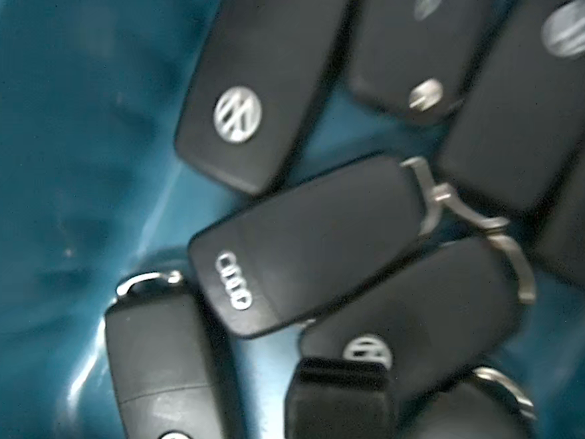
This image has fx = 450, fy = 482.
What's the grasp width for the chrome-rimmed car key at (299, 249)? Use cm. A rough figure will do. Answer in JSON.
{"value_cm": 3}
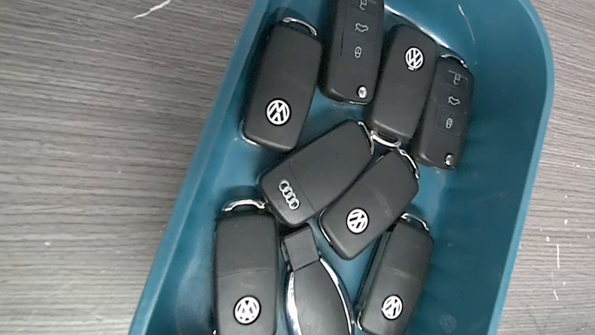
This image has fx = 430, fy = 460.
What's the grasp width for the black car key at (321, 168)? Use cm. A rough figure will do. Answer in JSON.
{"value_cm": 3}
